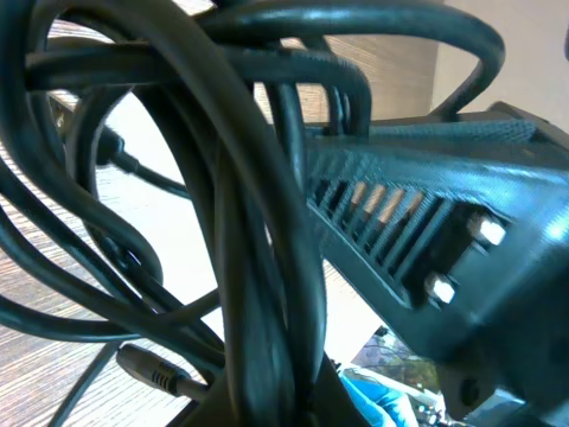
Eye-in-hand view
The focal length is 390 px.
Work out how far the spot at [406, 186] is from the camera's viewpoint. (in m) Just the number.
0.099
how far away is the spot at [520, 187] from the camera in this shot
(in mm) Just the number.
88
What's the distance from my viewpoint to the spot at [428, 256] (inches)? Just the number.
4.2
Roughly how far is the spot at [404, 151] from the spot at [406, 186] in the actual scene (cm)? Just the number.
0.9
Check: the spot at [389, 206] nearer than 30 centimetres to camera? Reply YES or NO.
YES
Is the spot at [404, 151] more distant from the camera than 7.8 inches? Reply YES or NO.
NO
